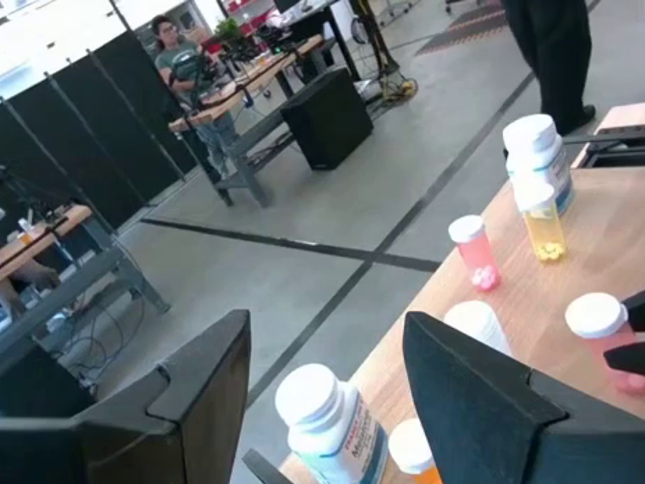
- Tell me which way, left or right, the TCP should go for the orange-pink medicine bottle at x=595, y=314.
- Right
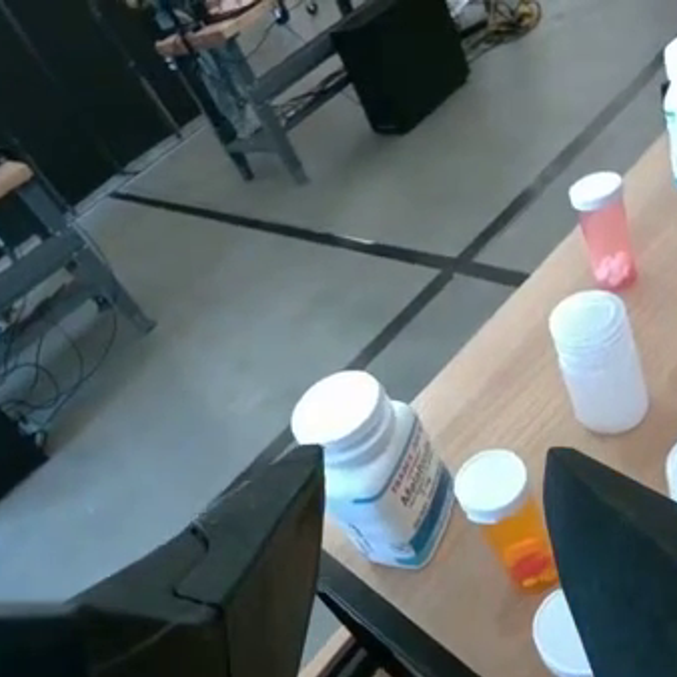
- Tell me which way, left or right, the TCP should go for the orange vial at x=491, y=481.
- Right
